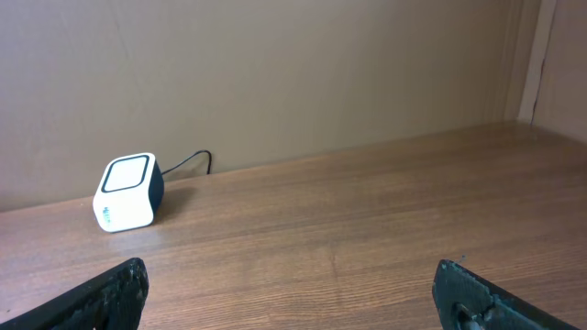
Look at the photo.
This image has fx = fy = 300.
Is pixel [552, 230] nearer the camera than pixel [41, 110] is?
yep

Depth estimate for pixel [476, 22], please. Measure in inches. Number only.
22

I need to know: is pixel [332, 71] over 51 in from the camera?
nope

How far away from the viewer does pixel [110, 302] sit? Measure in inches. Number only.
3

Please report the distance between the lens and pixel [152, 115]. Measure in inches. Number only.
23

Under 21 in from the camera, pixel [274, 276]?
yep

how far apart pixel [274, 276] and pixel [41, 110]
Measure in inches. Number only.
22

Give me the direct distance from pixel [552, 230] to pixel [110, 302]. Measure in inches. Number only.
17

